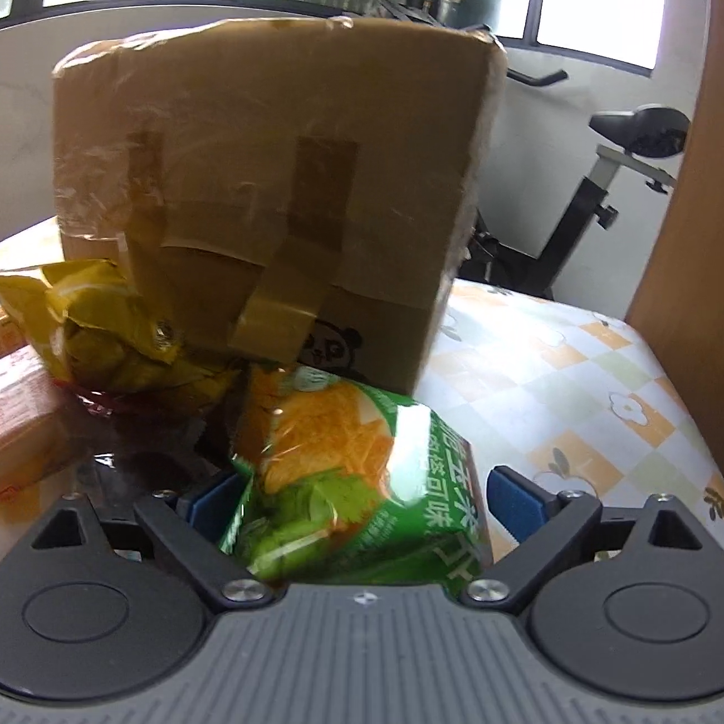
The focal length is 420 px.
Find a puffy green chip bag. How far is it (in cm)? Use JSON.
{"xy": [360, 491], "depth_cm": 10.9}
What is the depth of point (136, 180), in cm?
19.8
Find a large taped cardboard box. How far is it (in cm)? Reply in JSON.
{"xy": [277, 179], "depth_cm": 17.7}
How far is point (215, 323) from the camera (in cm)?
23.0
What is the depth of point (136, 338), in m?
0.168
